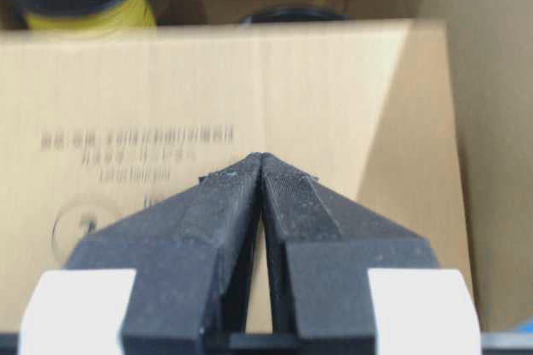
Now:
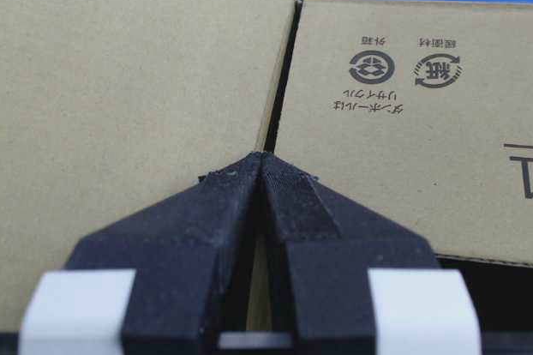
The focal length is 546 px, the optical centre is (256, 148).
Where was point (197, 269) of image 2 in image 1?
on the gripper
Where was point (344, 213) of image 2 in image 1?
on the gripper
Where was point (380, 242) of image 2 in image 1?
on the gripper
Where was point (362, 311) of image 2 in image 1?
on the gripper
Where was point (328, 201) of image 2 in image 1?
on the gripper
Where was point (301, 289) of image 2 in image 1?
on the gripper
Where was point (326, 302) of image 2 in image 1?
on the gripper
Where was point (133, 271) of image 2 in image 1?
on the gripper
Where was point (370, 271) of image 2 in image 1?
on the gripper
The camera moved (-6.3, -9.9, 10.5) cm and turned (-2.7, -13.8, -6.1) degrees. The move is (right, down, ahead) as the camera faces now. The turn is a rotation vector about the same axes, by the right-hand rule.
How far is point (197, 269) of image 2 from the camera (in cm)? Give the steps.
Same point in image 1: it moves with the camera, so can't triangulate
Depth by eye ≈ 7.0 cm
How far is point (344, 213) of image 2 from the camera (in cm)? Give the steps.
Same point in image 1: it moves with the camera, so can't triangulate
Depth by eye ≈ 9.2 cm
